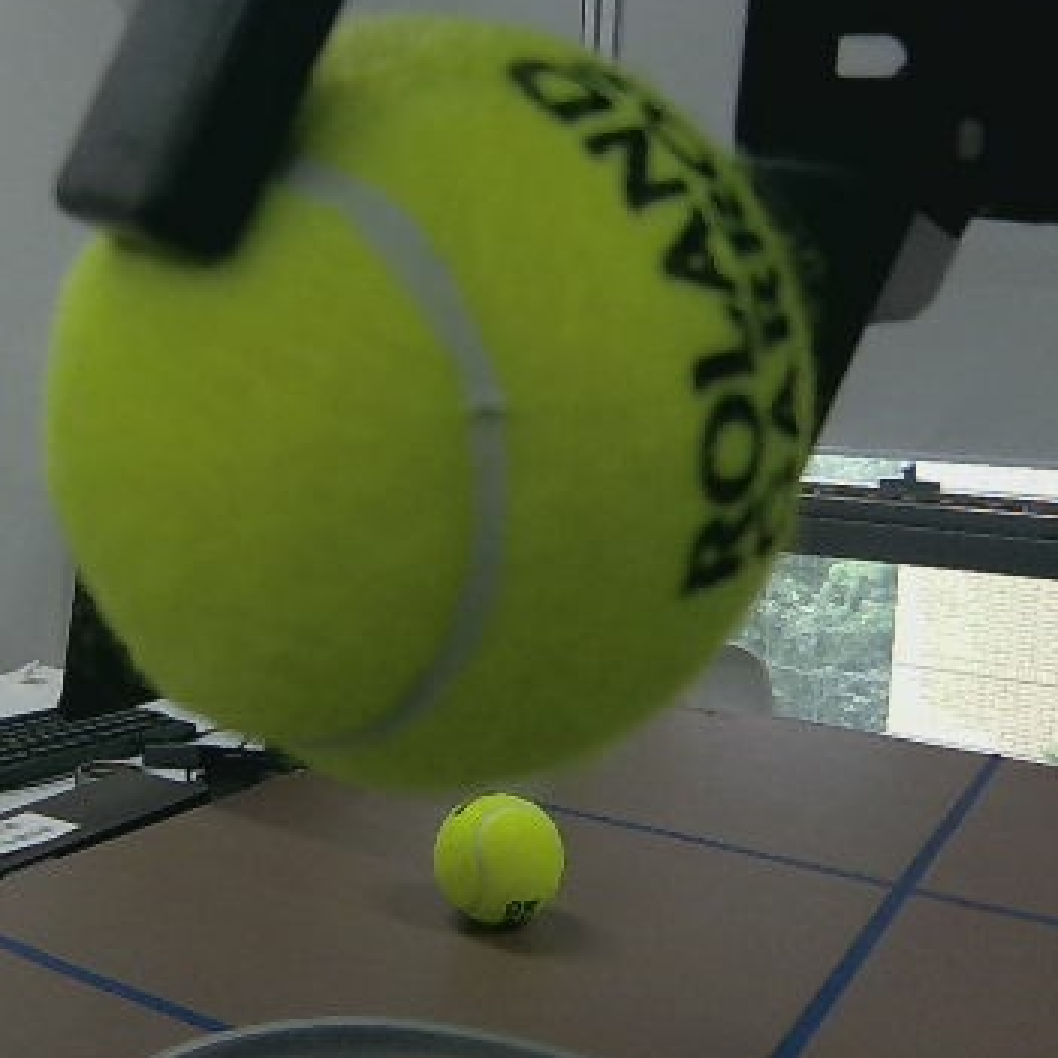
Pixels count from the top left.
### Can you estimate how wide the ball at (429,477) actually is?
6.7 centimetres

